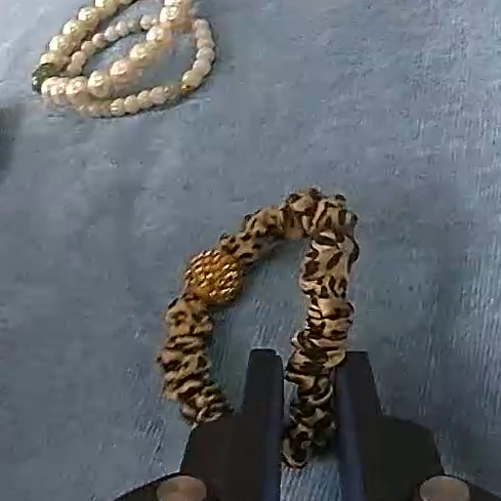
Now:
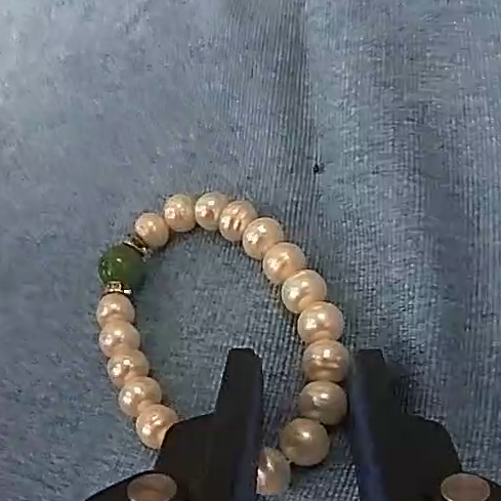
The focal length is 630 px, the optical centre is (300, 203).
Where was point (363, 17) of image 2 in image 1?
out of view
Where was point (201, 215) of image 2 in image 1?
moved
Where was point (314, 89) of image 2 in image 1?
out of view
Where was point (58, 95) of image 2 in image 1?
out of view
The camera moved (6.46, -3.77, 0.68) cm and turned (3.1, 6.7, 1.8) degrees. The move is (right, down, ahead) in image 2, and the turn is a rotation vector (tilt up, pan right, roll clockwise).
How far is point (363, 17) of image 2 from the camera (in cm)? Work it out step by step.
Match in image 1: out of view, so can't triangulate
Depth by eye ≈ 18.3 cm
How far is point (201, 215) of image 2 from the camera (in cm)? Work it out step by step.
Match in image 1: it moved, so can't triangulate
Depth by eye ≈ 15.4 cm
